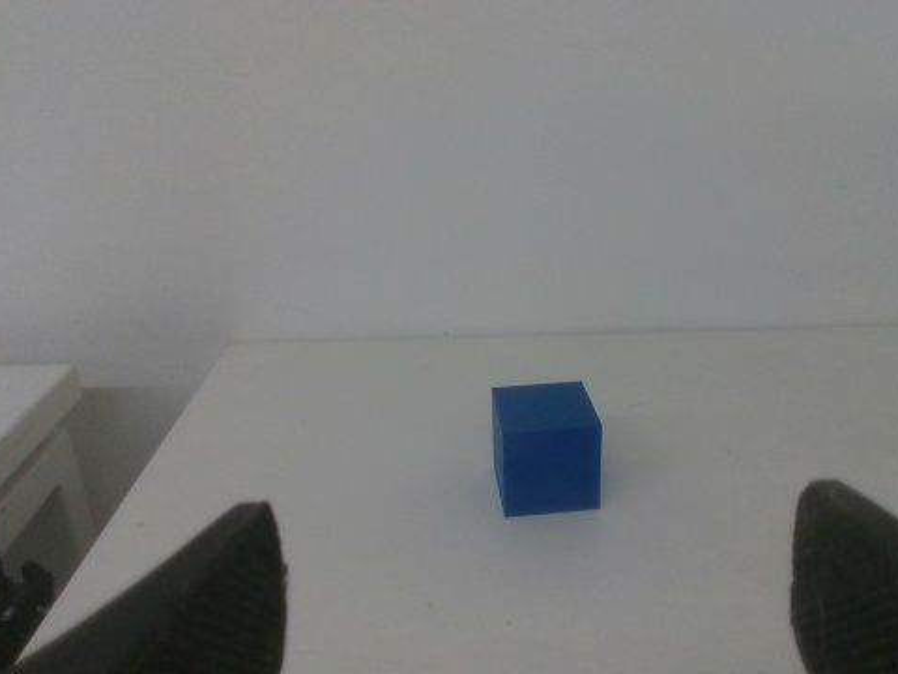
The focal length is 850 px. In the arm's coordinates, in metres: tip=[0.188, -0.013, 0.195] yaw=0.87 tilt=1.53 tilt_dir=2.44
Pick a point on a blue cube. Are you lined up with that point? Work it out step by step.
Blue cube: pixel (545, 414)
Spot straight below the gripper: below the image
Offset right in the image ≈ 0.013 m
Offset up in the image ≈ 0.301 m
Image right, in the arm's axes = (cos(yaw), sin(yaw)) = (cos(0.87), sin(0.87)) = (0.645, 0.764)
Image up, in the arm's axes = (-sin(yaw), cos(yaw)) = (-0.764, 0.645)
Move = offset right × image right + offset up × image up = 0.013 × (0.645, 0.764) + 0.301 × (-0.764, 0.645) = (-0.222, 0.204) m
Goal = tip + move = (0.188, -0.013) + (-0.222, 0.204) = (-0.034, 0.191) m
Length of the move = √((-0.222)² + 0.204²) = 0.301 m
Lined up (within 0.02 m)? 0.301 ≥ 0.02, so no
